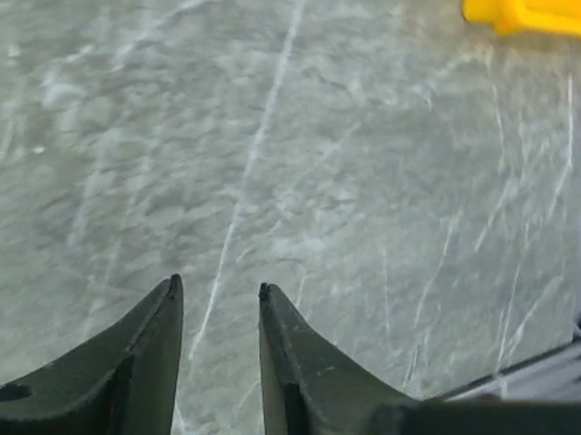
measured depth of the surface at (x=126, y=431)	7.9 cm.
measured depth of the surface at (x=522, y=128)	57.9 cm.
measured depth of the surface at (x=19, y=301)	31.1 cm.
